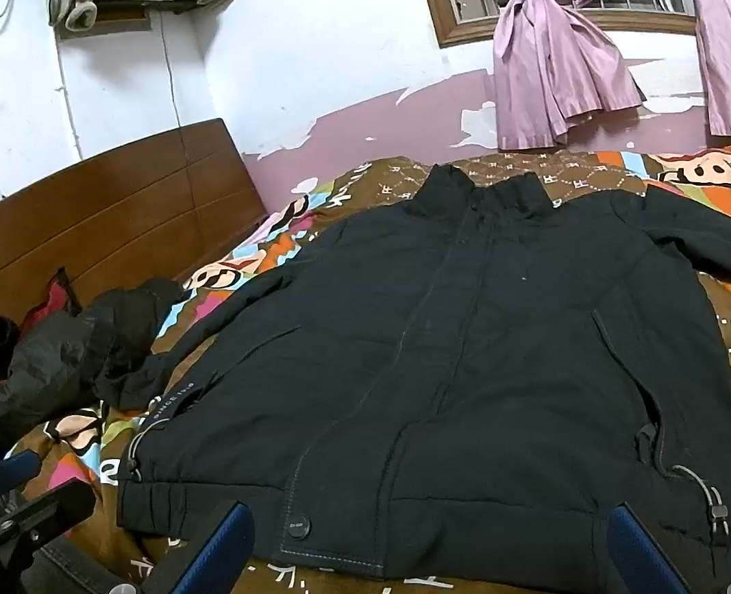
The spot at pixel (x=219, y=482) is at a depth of 21.3 centimeters.
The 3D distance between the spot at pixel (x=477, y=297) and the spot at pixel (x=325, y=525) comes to 29.3 centimeters.
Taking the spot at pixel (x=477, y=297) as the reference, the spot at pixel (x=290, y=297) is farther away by 9.4 centimeters.
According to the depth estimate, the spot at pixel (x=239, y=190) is 157.8 centimeters from the camera.
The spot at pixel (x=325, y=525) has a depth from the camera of 17.2 centimeters.
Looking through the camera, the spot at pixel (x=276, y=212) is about 176.1 centimeters away.
